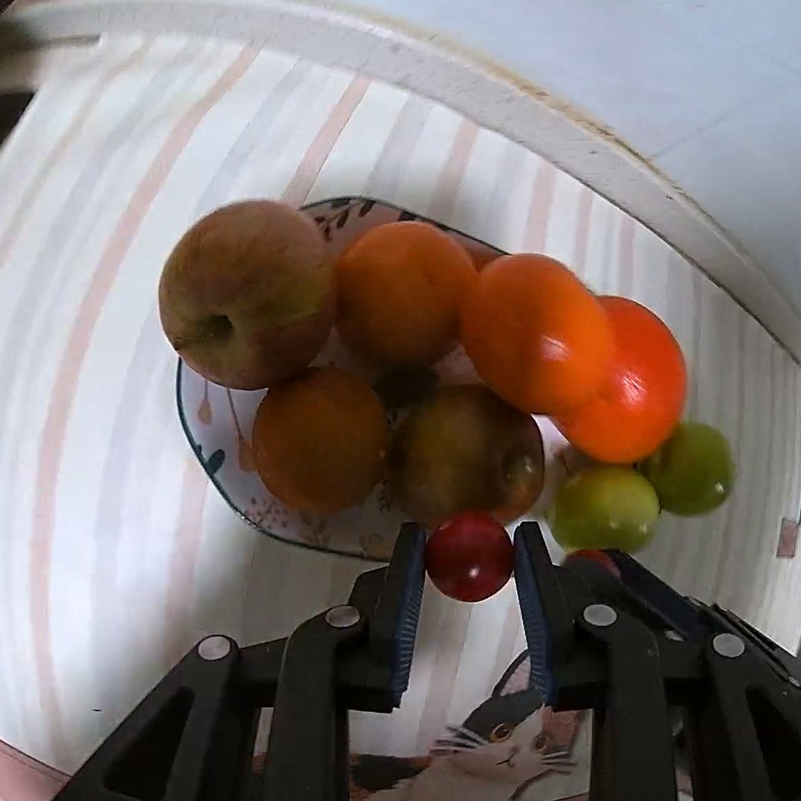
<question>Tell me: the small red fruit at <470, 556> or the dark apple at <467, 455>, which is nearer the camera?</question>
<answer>the small red fruit</answer>
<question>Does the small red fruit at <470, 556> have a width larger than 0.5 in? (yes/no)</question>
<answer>yes</answer>
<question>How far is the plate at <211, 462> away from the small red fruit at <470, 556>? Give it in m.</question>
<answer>0.10 m</answer>
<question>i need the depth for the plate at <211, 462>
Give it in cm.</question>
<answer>14 cm</answer>
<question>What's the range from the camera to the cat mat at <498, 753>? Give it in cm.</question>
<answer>22 cm</answer>
